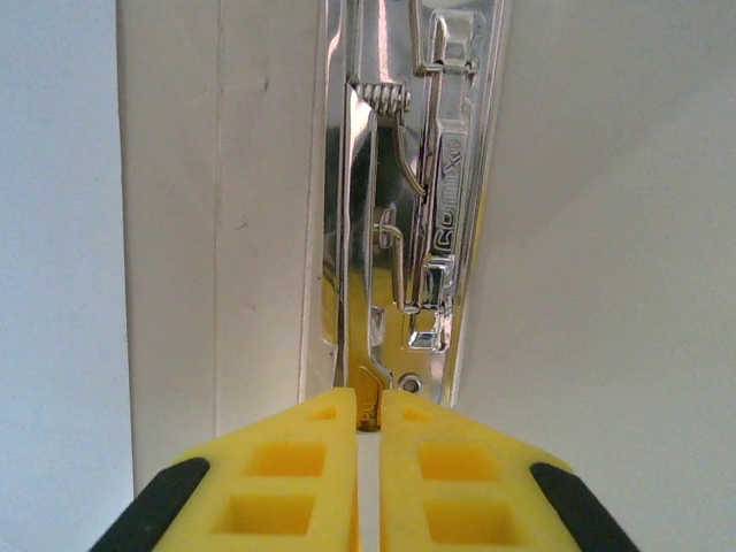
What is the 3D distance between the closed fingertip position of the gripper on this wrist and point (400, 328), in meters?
0.019

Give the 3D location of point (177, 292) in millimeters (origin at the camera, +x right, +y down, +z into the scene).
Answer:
(-40, 4, 96)

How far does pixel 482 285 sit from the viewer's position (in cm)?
9.8

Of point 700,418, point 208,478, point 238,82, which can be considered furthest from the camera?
point 700,418

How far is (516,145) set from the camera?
93 mm

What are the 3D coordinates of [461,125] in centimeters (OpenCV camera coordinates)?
(1.9, -2.9, 8.8)

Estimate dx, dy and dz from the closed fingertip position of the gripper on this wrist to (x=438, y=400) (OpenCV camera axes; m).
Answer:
(0.015, -0.001, 0.006)

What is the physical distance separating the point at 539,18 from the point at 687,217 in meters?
0.054

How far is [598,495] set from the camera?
0.365ft

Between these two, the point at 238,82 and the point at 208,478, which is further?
the point at 238,82

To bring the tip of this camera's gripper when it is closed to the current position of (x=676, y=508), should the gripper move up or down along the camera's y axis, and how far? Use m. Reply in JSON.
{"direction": "down", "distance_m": 0.030}

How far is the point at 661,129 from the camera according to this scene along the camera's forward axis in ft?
0.309

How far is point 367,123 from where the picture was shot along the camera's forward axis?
0.280 ft

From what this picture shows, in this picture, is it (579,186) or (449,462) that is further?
(579,186)

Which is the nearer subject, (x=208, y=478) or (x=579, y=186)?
(x=208, y=478)

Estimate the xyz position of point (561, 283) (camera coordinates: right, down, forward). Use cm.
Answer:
(4.3, 0.2, 10.0)

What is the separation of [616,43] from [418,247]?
58 mm

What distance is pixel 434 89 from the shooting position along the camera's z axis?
3.35 inches

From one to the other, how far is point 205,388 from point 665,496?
0.116 meters

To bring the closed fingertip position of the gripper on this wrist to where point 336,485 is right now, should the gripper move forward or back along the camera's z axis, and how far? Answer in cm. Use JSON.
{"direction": "back", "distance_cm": 3.7}

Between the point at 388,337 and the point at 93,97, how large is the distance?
0.250ft

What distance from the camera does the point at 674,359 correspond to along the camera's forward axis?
10.5cm

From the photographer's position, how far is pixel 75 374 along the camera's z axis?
99 millimetres

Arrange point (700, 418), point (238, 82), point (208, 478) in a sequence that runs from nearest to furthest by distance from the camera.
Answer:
point (208, 478)
point (238, 82)
point (700, 418)

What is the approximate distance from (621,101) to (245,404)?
0.341ft

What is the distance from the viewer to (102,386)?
10.0cm

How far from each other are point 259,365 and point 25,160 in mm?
63
